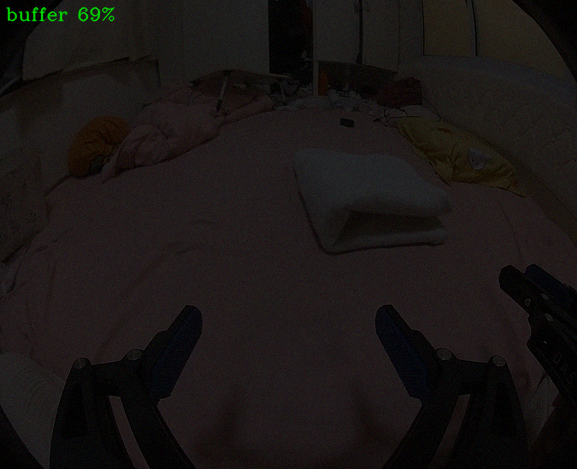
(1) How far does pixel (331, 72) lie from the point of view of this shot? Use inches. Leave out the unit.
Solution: 52.7
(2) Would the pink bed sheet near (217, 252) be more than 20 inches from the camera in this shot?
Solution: Nope
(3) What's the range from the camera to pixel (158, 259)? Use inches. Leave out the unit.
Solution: 11.2
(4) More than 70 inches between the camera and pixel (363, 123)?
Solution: Nope
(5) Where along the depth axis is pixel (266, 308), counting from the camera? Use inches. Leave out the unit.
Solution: 8.9
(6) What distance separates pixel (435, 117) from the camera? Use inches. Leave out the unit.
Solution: 33.7
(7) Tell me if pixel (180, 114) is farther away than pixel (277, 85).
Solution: Nope
